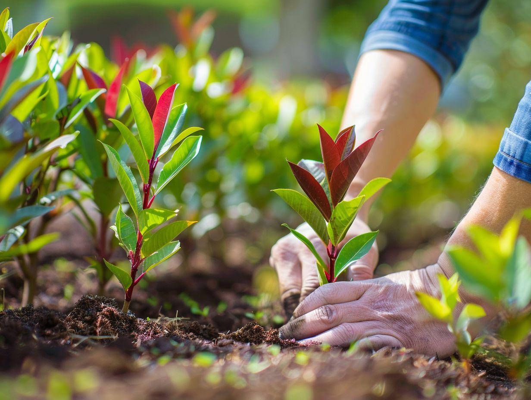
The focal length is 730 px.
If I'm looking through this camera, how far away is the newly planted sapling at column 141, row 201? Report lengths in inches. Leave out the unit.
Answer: 30.7
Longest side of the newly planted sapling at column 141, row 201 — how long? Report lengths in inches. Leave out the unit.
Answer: 9.1
